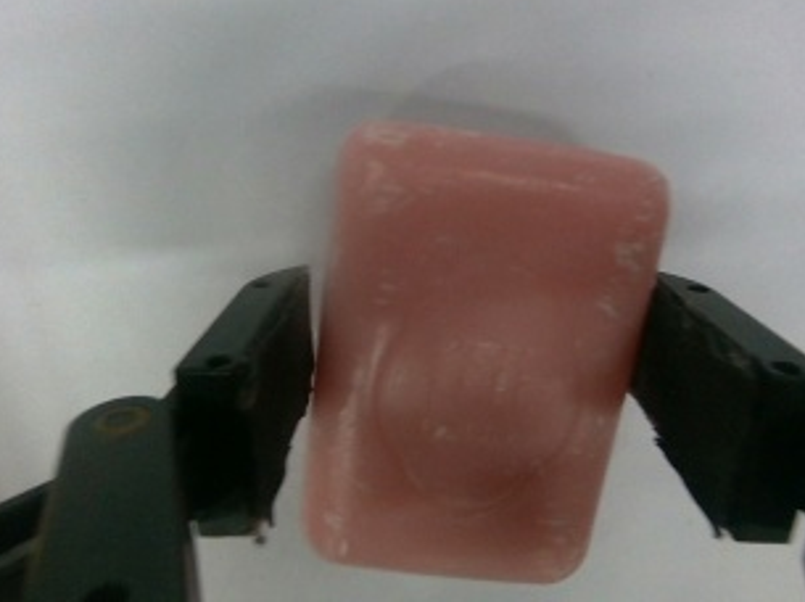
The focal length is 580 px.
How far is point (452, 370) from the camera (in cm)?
8.0
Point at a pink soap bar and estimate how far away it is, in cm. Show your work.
Position in the image: (497, 238)
Opposite edges: (324, 336), (630, 376)
Size in pixels = √((630 - 324)² + (376 - 336)²) = 309 px
Actual size ≈ 4.4 cm
Distance = focal length × actual size / size in pixels = 580 × 4.4 / 309 = 8.3 cm
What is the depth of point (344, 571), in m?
0.134
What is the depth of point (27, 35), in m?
0.101
